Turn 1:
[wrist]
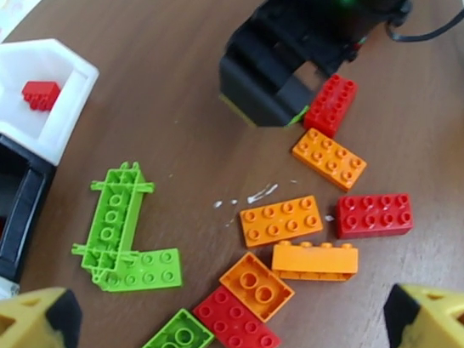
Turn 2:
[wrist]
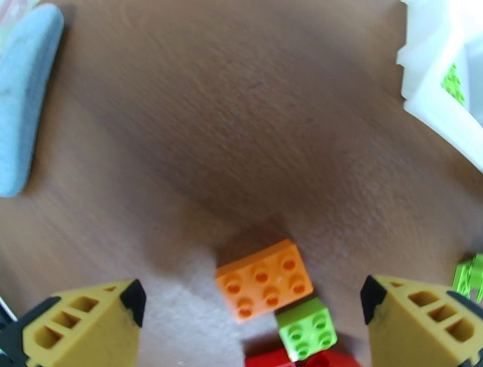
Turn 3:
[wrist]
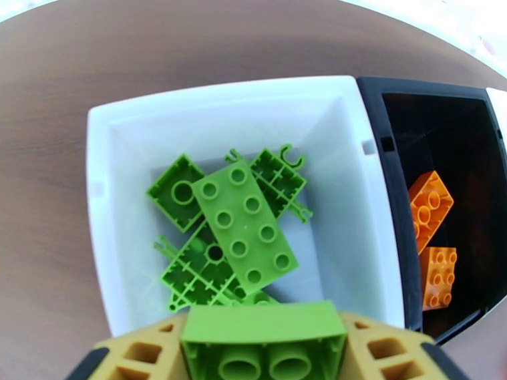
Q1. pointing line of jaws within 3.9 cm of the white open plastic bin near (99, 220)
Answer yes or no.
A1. No

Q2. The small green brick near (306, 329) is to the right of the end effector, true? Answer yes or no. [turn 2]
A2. Yes

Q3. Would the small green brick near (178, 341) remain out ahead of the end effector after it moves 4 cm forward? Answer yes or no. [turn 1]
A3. Yes

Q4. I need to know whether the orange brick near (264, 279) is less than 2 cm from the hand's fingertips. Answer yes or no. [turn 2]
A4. No

